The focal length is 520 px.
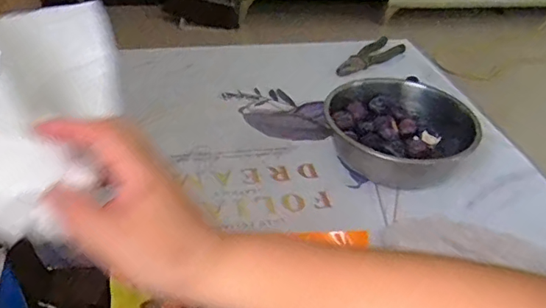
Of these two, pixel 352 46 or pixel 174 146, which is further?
pixel 352 46

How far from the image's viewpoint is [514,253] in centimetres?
60.4

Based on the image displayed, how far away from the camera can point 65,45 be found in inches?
15.01

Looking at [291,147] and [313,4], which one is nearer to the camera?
[291,147]

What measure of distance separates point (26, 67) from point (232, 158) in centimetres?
42.4

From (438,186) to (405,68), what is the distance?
1.602 ft

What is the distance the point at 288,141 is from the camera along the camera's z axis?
0.82 meters

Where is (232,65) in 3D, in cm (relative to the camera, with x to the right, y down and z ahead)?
(-9.3, -20.4, 119.5)

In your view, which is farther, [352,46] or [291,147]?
[352,46]

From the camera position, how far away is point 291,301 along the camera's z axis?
0.30 meters

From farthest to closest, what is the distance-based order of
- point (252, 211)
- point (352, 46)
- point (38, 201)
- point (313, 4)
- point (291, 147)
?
1. point (313, 4)
2. point (352, 46)
3. point (291, 147)
4. point (252, 211)
5. point (38, 201)

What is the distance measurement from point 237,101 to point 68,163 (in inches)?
24.81

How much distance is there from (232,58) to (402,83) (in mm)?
475

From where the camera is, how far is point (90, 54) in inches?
15.08

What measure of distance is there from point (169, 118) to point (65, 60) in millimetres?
481

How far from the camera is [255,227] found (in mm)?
661

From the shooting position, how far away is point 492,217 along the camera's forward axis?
0.70 m

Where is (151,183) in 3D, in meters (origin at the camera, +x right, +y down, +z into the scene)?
(-0.071, 0.017, 0.301)

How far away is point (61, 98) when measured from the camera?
1.216 ft

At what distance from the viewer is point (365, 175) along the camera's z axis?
2.415 ft

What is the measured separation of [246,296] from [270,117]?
0.60 metres

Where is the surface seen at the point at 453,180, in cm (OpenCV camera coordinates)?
(25.3, 3.8, 72.2)

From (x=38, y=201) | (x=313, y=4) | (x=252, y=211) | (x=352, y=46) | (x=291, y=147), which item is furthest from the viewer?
(x=313, y=4)
